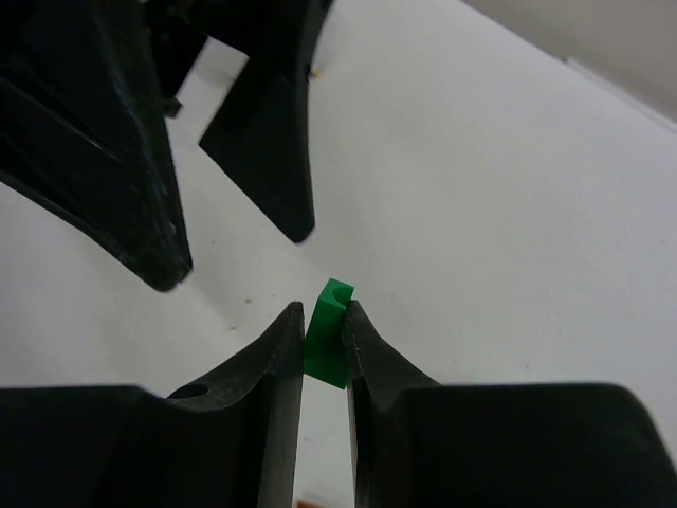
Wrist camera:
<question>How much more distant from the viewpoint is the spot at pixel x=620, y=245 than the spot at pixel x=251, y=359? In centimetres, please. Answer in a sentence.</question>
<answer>It's 30.7 cm deeper.</answer>
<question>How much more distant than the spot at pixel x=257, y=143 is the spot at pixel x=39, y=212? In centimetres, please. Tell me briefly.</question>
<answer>by 20.4 cm</answer>
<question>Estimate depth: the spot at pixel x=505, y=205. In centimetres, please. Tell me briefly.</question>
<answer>41.8 cm from the camera.</answer>
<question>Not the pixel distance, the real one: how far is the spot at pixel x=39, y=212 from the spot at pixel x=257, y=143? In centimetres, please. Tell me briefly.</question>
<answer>Around 32.6 cm.</answer>
